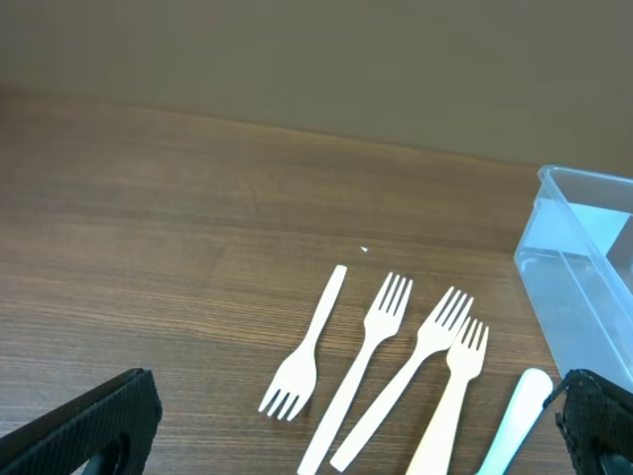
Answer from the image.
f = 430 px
If you numbered the white fork at [439, 327] and the white utensil at [293, 383] from right to left, which would get number 1: the white utensil at [293, 383] or the white fork at [439, 327]?
Answer:
the white fork
Would a leftward sideways sweep of the gripper, in the camera's view, be the direction that could clip the white fork at [439, 327]?
Answer:
no
Which side of the gripper, from the camera's view, would an incorrect description put the white utensil at [293, 383] on, right or left?
Answer:
right
